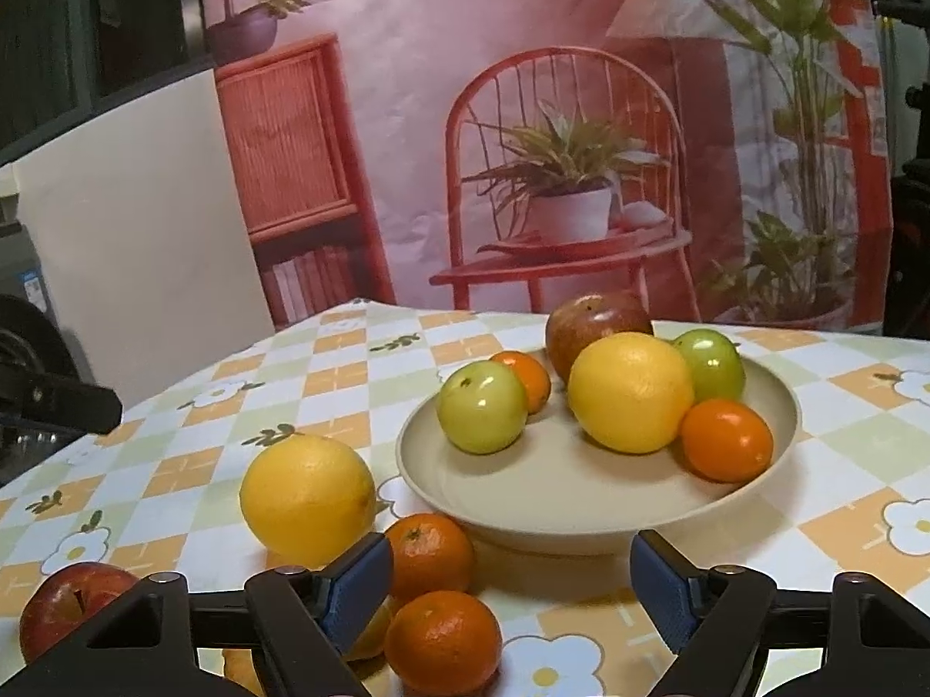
the yellow fruit seen at column 629, row 385 breadth (inches):
2
the apple seen at column 81, row 589 observed depth (inches):
6
depth to the yellow fruit seen at column 629, row 385 (inches):
10
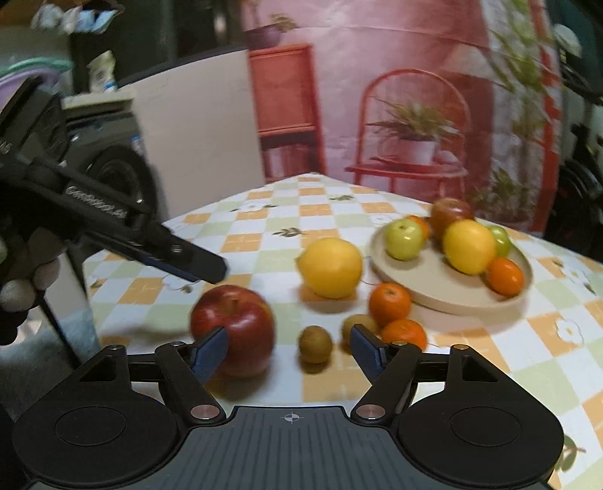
the yellow fruit seen at column 329, row 266 observed depth (inches):
10
depth to the small orange seen at column 505, row 278 (inches):
8
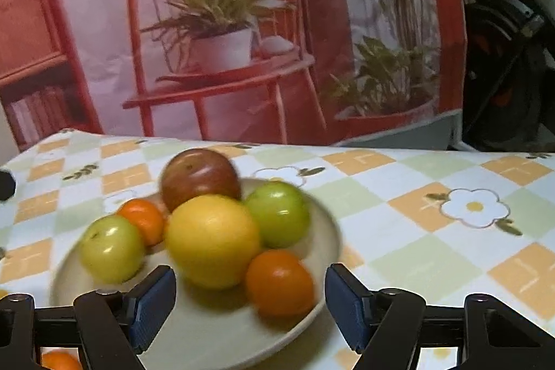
the green apple seen at column 110, row 244 observed depth (inches):
10
depth to the plate seen at column 212, row 335 (inches):
9
